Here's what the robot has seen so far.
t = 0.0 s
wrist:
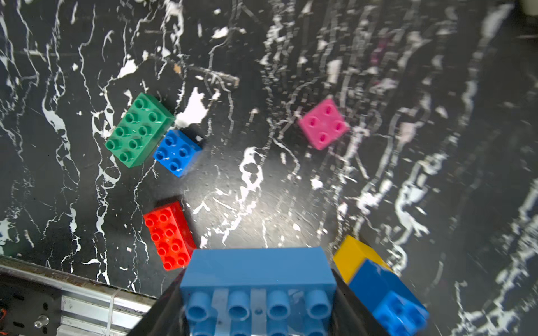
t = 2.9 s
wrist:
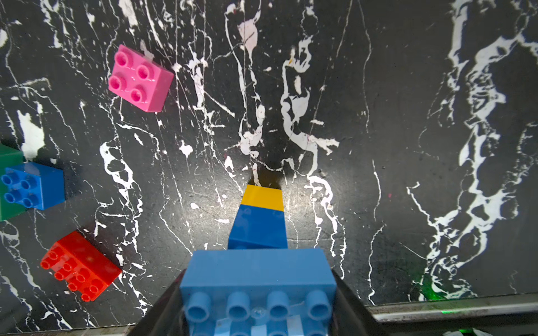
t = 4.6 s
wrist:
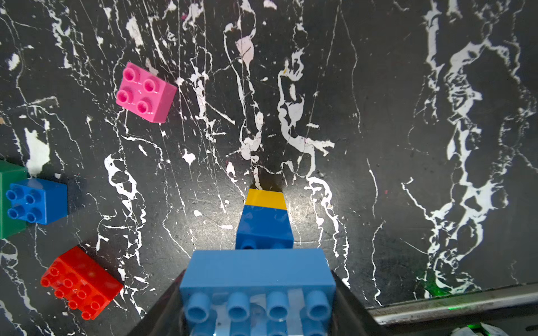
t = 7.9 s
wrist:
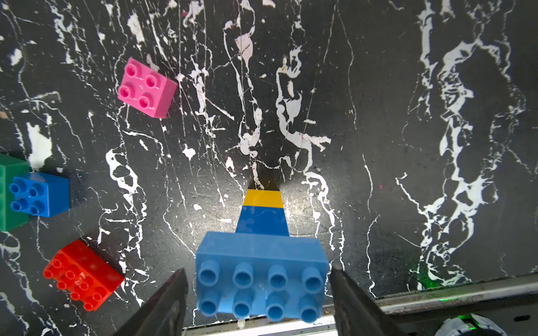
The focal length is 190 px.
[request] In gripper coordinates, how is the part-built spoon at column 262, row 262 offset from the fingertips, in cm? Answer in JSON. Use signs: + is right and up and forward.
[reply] {"right_cm": 0.0, "up_cm": 2.1, "forward_cm": -0.8}
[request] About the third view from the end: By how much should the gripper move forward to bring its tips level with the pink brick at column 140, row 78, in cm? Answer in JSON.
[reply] {"result_cm": 8.3}
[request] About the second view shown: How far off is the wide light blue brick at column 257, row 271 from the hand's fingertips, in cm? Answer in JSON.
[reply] {"result_cm": 2.5}
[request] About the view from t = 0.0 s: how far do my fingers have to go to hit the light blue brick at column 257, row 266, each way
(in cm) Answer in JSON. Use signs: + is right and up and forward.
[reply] {"right_cm": -0.2, "up_cm": 2.1, "forward_cm": -1.0}
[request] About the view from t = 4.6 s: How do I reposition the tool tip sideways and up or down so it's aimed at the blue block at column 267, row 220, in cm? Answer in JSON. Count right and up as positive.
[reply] {"right_cm": 0.3, "up_cm": 0.4}
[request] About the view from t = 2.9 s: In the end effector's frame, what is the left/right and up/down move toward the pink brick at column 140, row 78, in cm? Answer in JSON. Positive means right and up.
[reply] {"right_cm": -8.7, "up_cm": 8.3}
